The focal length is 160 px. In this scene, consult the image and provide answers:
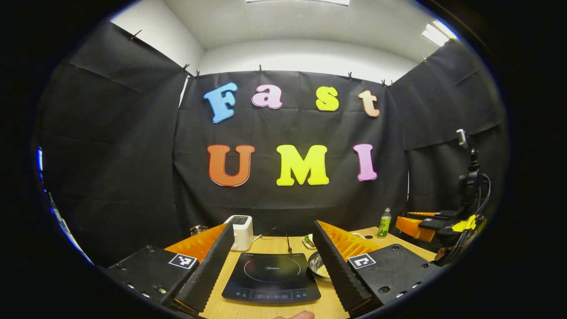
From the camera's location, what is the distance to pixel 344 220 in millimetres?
980

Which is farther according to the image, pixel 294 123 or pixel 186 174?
pixel 294 123

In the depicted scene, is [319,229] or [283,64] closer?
[319,229]

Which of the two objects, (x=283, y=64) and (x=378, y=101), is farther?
(x=283, y=64)

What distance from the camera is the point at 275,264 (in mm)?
484

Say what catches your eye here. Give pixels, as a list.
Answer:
- induction cooktop (271, 277)

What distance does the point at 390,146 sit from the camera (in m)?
1.030

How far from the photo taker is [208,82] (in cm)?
116.9

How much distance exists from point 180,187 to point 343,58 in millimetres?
2486

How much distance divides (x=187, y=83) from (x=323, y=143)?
1400 millimetres

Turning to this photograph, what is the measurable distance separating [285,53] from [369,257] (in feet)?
7.885

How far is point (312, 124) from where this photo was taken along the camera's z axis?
1.140 meters

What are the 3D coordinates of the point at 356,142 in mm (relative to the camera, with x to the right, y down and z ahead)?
(543, -141, 1063)

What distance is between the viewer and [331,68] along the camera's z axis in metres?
1.505

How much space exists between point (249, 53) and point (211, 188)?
216.7 centimetres

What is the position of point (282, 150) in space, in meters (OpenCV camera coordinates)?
(-0.005, -0.070, 1.092)

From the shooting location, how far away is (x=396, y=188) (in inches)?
38.67

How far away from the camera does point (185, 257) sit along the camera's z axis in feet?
0.212
